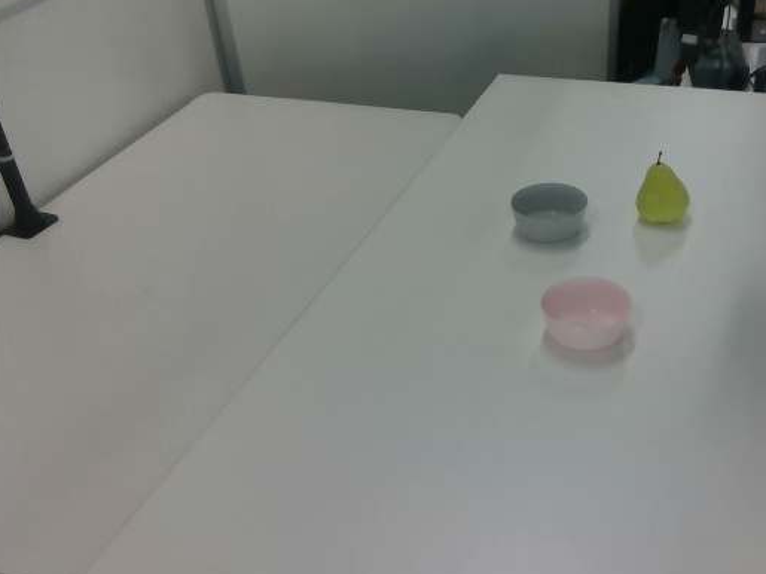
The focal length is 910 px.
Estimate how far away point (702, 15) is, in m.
1.035
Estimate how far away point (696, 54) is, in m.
1.059
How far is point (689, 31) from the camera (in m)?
1.028
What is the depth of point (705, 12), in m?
1.034
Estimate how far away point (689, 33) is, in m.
1.041
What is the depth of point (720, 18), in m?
1.116
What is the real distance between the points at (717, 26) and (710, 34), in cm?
1.4
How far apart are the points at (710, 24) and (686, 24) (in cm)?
12.0
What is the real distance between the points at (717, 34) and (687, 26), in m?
0.126
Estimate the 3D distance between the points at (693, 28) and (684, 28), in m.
0.010
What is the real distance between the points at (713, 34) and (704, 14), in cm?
10.4
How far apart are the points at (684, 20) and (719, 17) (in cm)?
9.9
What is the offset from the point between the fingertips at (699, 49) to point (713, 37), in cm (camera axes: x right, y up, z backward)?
2.4, 2.3, -2.8
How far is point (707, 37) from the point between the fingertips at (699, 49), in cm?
4.4
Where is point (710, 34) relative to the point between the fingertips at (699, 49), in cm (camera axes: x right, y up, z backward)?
2.1, 2.7, -2.7
